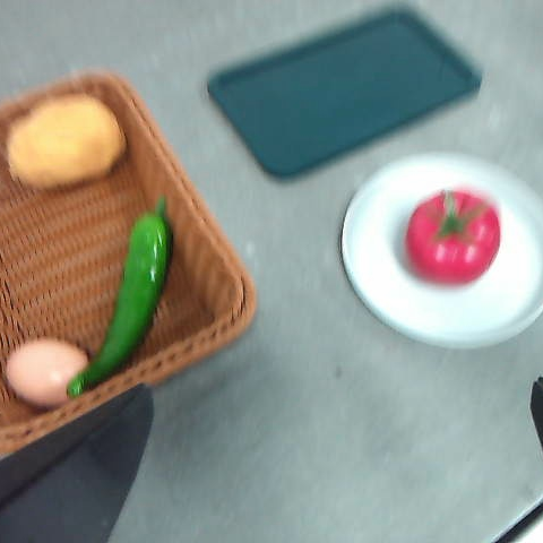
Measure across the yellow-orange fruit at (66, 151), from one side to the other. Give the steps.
True span ≈ 7.3 cm
Edges: (56, 97), (73, 184)
Span in pixels = √((73 − 56)² + (184 − 97)²) = 89 px
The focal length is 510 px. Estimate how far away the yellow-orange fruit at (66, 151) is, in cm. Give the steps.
Distance from the camera = focal length × true span ÷ span in pixels = 510 × 7.3 ÷ 89 = 41.8 cm
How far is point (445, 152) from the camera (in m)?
0.519
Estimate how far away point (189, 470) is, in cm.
36.2
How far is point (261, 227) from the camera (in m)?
0.464
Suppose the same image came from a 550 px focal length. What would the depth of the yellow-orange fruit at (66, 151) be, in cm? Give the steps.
Distance from the camera = focal length × true span ÷ span in pixels = 550 × 7.3 ÷ 89 = 45.1 cm
